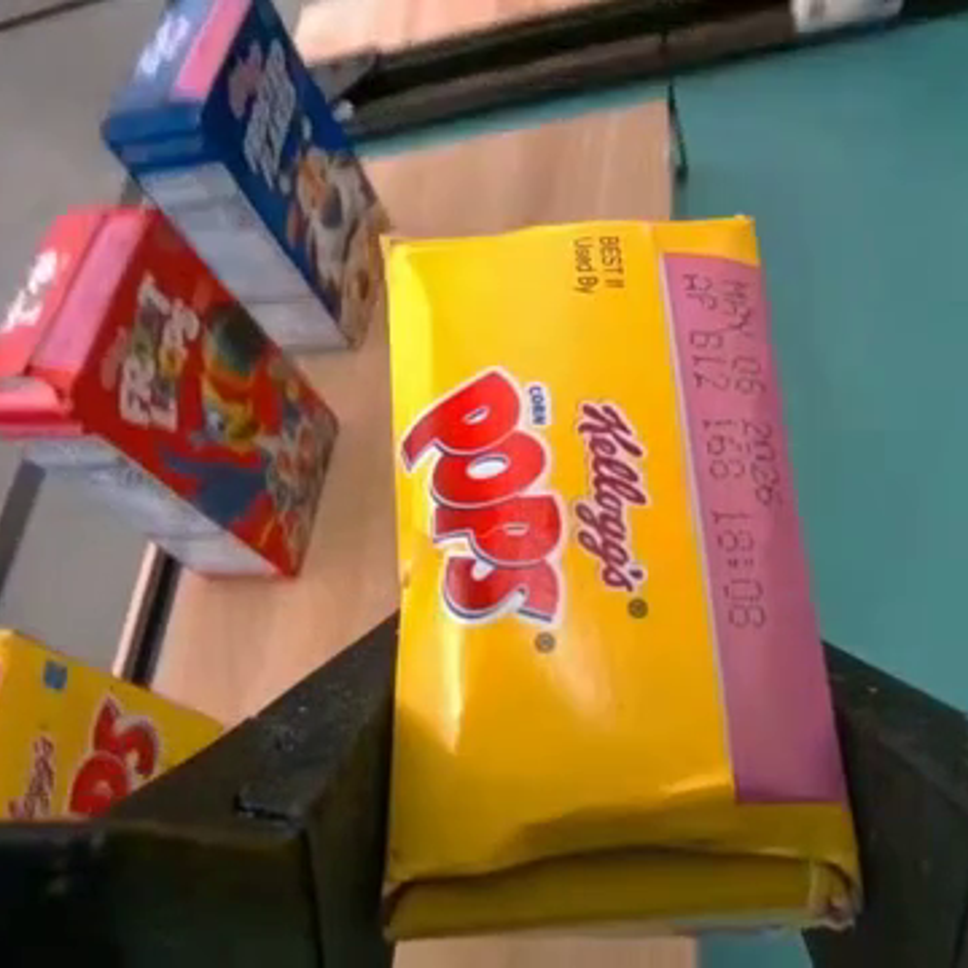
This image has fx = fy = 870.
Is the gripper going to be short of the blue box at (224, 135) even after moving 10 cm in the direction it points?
yes
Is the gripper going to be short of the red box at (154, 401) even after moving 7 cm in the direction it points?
yes
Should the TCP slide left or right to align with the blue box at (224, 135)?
left
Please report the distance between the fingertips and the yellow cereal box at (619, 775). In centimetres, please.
3.7
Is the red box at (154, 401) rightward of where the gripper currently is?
no
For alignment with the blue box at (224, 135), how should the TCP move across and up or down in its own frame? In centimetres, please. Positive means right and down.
(-10.4, -6.8)
